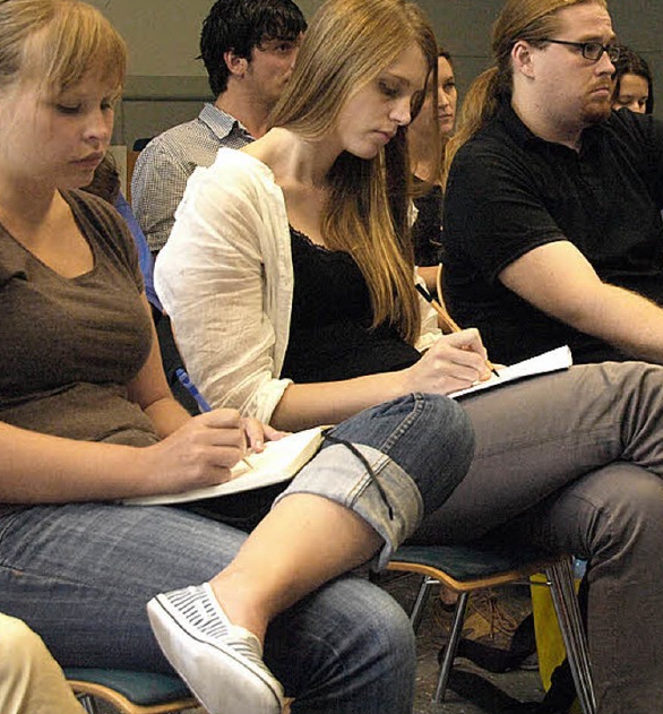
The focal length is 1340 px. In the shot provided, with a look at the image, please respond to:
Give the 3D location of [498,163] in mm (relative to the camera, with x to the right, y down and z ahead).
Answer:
(278, -322, 2230)

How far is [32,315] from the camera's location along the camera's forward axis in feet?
4.87

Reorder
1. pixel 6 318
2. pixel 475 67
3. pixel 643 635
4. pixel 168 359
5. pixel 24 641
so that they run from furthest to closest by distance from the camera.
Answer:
pixel 475 67 → pixel 168 359 → pixel 643 635 → pixel 6 318 → pixel 24 641

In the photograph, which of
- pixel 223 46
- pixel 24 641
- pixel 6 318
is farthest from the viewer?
pixel 223 46

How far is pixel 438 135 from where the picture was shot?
2.40 meters

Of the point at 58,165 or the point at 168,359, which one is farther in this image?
the point at 168,359

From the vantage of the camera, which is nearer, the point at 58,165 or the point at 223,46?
the point at 58,165

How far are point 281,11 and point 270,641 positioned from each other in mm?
2334

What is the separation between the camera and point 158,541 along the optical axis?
4.55 ft

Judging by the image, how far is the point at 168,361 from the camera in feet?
9.05

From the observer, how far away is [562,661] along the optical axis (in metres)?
2.20

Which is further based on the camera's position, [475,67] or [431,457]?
[475,67]

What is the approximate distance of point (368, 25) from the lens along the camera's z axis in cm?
196

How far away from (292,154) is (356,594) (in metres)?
0.88

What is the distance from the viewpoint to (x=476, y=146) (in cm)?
227

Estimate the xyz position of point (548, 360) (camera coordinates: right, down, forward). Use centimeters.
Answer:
(29, 0, 182)

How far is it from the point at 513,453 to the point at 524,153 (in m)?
0.72

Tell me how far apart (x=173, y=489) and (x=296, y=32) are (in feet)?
7.12

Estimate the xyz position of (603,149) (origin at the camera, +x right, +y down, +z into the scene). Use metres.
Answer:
(0.48, -0.36, 2.35)

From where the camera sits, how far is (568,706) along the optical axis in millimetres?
2198

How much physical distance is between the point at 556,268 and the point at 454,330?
0.77 feet

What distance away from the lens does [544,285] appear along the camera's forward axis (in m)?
2.12

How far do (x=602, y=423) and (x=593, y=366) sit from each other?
0.09 metres
